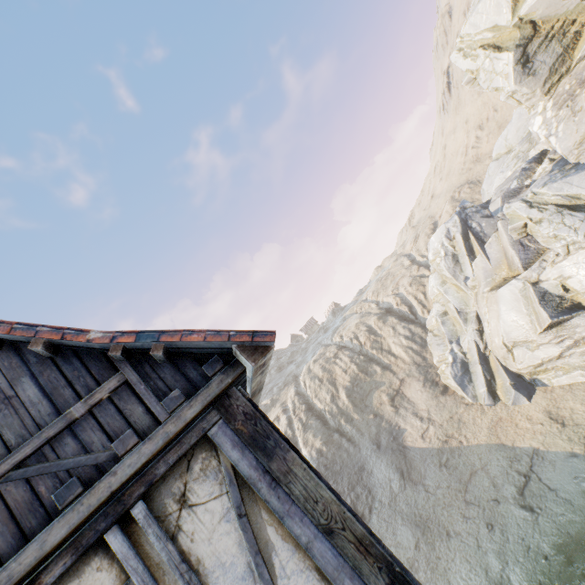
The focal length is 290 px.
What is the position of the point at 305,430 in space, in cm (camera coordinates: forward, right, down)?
(3291, 149, 1548)

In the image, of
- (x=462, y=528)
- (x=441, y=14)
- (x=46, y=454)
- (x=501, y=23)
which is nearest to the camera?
(x=46, y=454)

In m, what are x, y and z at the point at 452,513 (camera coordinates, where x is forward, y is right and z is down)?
(16.88, 9.25, 12.74)

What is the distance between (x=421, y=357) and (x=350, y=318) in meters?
22.9

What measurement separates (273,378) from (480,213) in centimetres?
4819

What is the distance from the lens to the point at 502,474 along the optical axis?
53.6 ft

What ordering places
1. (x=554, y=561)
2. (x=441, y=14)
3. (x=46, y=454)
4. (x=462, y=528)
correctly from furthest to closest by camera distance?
(x=441, y=14), (x=462, y=528), (x=554, y=561), (x=46, y=454)

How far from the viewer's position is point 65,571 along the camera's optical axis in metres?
1.96

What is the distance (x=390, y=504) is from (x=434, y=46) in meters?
94.6

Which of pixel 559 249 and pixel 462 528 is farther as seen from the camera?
pixel 559 249

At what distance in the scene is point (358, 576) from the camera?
2.15 meters

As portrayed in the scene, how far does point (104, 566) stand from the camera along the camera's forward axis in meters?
2.01

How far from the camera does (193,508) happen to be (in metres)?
2.22

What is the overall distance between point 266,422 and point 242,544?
2.75 ft

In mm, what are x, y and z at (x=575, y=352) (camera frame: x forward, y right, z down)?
(16781, 16231, 3435)

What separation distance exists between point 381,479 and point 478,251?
19.7 metres

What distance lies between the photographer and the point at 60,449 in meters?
2.14

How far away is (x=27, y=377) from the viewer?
233 cm

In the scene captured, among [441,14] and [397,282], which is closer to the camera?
[397,282]

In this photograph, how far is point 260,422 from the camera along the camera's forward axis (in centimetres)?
257

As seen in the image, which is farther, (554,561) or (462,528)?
(462,528)

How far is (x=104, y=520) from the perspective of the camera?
2.08 metres

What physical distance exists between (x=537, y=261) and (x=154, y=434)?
24478 millimetres
